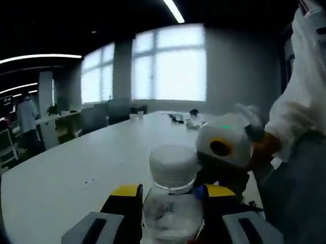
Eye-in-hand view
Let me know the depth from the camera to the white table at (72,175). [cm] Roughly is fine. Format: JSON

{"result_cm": 40}

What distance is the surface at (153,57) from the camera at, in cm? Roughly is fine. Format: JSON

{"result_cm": 261}

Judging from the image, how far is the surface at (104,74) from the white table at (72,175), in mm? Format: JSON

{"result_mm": 3584}

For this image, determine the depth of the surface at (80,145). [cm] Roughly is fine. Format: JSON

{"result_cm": 71}

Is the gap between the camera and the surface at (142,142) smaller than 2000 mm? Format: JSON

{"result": true}

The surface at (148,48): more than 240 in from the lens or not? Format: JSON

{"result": false}

